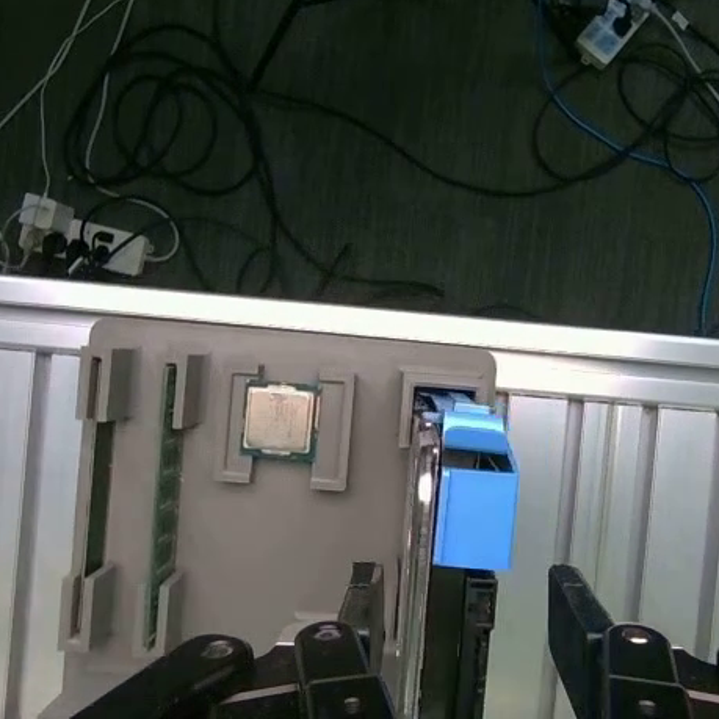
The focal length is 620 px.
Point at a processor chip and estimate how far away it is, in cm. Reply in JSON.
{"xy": [282, 412], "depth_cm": 29.9}
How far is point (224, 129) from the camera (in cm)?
112.4
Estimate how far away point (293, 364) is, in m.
0.308
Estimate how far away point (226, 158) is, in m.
1.125
